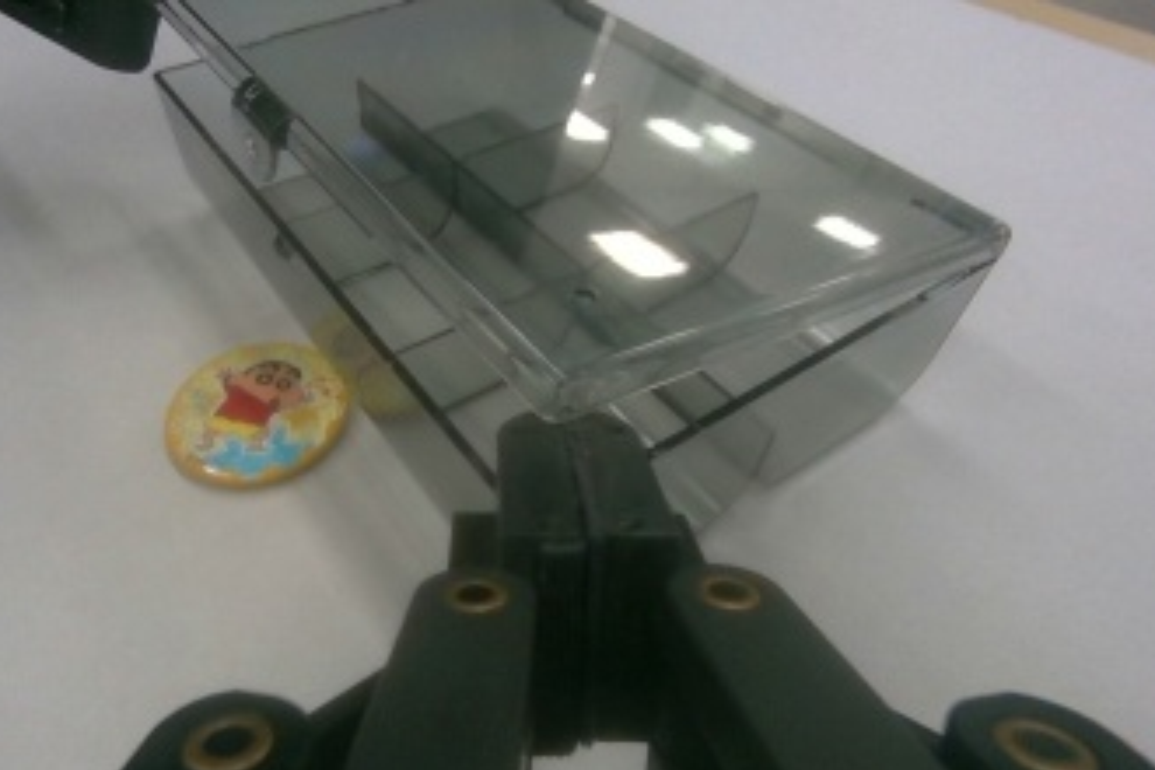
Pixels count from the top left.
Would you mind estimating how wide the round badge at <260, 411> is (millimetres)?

42 millimetres

